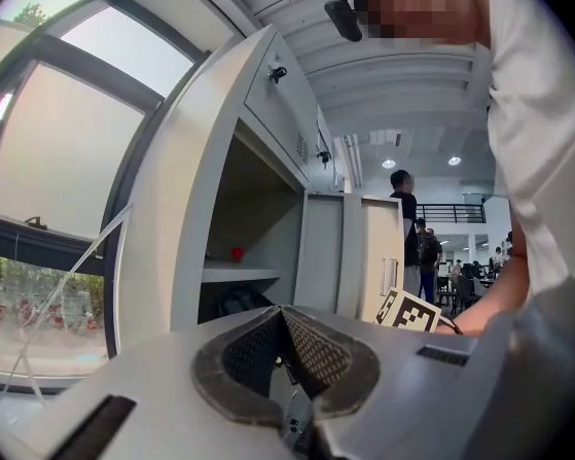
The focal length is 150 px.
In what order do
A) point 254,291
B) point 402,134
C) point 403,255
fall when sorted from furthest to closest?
point 402,134 → point 254,291 → point 403,255

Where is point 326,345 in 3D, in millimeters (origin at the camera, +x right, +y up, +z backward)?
(20, -56, -64)

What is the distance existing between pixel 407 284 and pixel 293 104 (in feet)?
4.50

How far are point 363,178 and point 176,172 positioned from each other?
7019 millimetres

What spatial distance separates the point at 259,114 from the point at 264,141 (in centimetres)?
5.0

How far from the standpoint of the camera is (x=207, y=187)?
0.15 metres

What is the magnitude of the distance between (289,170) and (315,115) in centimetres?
37.5

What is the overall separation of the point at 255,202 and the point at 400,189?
1416 millimetres

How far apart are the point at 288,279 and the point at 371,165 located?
21.465 ft

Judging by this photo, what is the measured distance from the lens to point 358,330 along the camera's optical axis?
68 mm

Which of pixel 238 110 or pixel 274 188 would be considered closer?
pixel 238 110

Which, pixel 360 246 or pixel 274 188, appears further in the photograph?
pixel 274 188

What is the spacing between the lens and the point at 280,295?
0.39 metres

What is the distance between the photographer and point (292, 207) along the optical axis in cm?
43.6

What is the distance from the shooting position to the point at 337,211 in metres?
0.39

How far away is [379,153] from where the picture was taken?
4.80m

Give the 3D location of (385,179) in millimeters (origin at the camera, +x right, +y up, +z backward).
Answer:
(3919, 2015, -5582)

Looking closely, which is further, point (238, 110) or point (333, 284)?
point (333, 284)

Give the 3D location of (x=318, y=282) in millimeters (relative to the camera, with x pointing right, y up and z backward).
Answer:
(76, -128, -366)

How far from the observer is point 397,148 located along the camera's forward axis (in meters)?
4.32

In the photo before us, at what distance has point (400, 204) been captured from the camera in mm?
371

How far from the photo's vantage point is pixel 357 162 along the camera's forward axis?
5.31 metres

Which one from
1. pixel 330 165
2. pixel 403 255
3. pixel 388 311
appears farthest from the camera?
pixel 330 165
